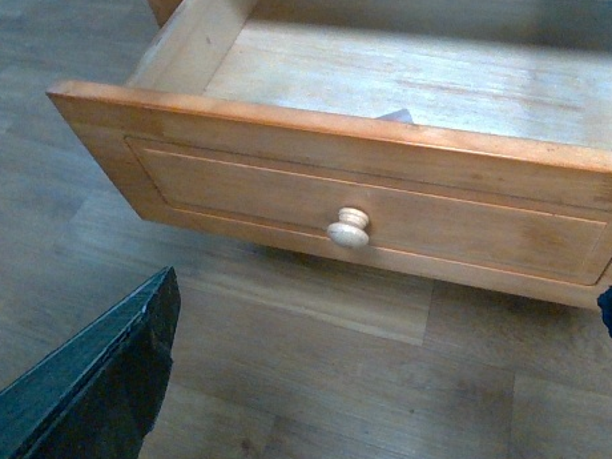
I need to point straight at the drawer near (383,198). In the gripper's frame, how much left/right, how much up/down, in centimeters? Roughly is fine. right by 1, then down by 10
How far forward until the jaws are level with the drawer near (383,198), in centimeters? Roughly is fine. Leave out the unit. 17
